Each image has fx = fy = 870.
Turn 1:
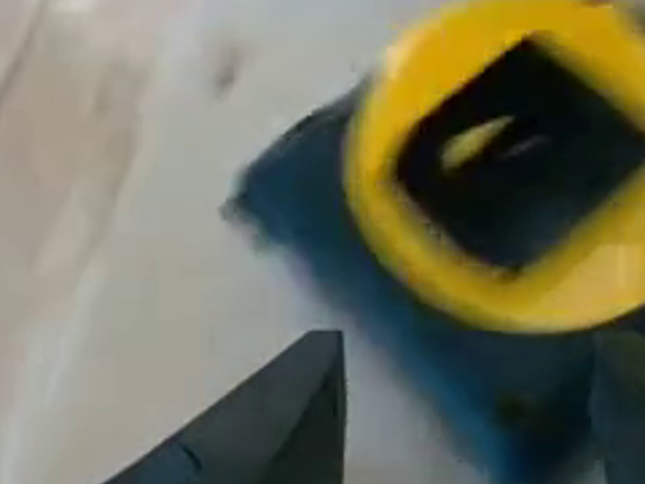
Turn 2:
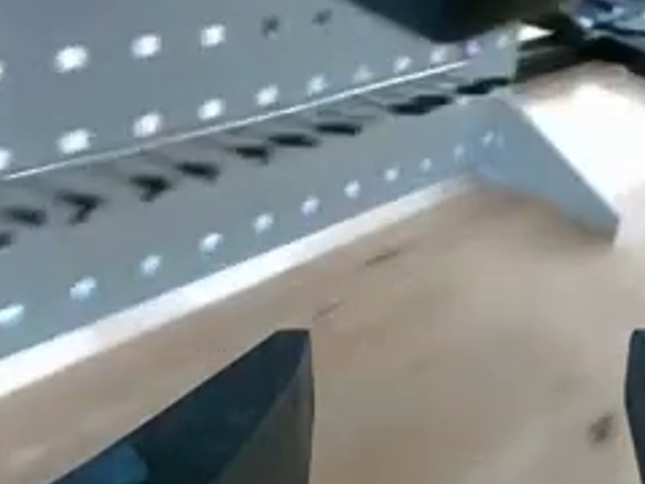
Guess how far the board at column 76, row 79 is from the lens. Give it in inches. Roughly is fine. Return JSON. {"answer_in": 10}
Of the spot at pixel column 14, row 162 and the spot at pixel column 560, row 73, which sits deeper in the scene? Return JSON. {"answer": "spot at pixel column 560, row 73"}
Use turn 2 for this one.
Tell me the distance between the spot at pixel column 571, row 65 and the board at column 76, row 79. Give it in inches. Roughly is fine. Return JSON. {"answer_in": 18}
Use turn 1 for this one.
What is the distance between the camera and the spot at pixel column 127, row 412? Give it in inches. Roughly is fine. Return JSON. {"answer_in": 8}
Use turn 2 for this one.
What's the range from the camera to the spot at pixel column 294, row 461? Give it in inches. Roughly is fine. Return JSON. {"answer_in": 4}
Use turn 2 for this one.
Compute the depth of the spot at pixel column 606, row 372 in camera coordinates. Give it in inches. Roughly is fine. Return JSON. {"answer_in": 13}
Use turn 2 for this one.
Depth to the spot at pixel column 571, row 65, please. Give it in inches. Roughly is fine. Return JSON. {"answer_in": 25}
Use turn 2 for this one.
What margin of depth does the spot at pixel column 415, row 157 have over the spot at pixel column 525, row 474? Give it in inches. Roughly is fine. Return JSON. {"answer_in": 5}
